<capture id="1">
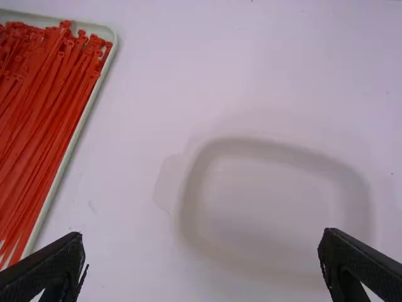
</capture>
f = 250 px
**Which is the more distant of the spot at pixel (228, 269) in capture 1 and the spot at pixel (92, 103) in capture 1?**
The spot at pixel (92, 103) in capture 1

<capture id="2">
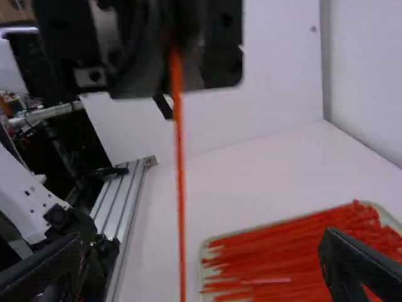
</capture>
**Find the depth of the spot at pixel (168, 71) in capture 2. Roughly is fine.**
109 mm

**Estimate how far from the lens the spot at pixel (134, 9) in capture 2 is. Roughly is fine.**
97 mm

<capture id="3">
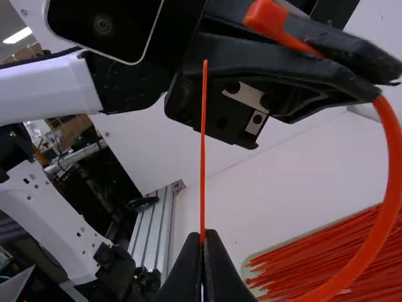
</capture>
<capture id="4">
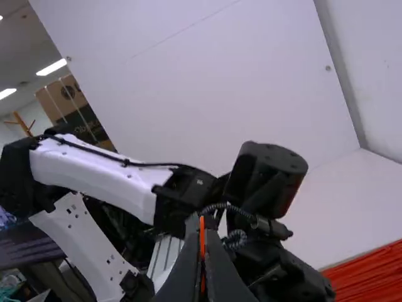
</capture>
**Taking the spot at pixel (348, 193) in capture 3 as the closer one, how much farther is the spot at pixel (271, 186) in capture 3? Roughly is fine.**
145 mm

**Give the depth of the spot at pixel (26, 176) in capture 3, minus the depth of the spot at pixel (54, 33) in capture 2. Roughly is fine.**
209 mm

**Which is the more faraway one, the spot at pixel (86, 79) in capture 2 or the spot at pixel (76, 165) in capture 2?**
The spot at pixel (76, 165) in capture 2

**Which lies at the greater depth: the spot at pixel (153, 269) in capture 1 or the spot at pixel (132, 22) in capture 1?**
The spot at pixel (132, 22) in capture 1

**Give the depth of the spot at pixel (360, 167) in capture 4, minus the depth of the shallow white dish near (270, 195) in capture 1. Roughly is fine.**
483 mm

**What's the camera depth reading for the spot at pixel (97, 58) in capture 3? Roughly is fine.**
207 mm

